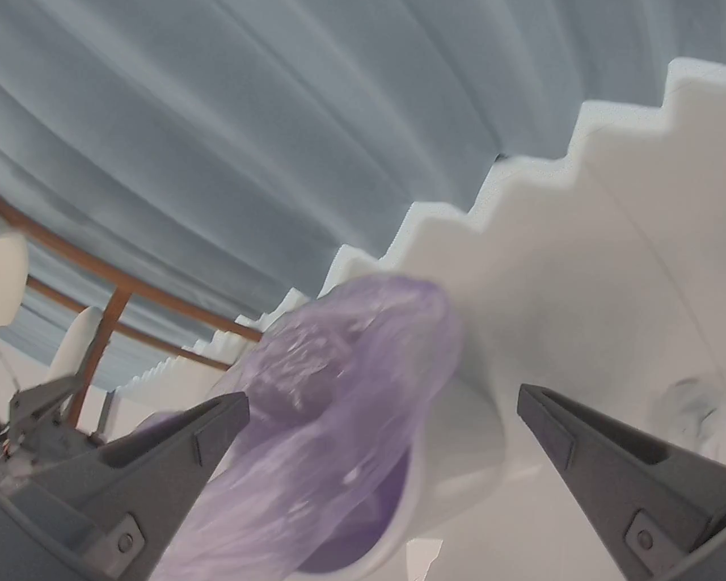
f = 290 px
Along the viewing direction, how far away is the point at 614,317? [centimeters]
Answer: Roughly 28 cm.
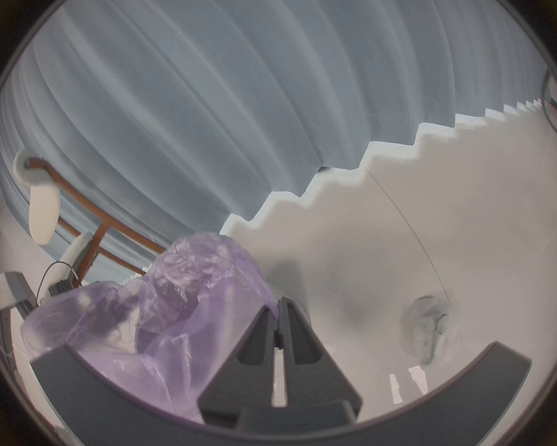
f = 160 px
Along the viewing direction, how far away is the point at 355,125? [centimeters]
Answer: Roughly 35 cm.
